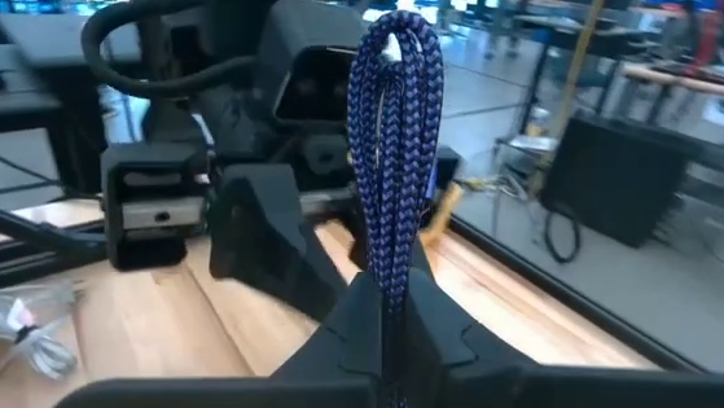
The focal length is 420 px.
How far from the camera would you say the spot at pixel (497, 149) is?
Looks like 130.7 inches.
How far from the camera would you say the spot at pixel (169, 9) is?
Looks like 8.4 inches.
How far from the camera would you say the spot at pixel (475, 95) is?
Looks like 182.4 inches.
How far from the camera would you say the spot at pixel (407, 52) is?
Looks like 3.8 inches.
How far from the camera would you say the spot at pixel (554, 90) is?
Looks like 131.4 inches.
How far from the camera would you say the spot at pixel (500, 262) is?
Looks like 24.5 inches.
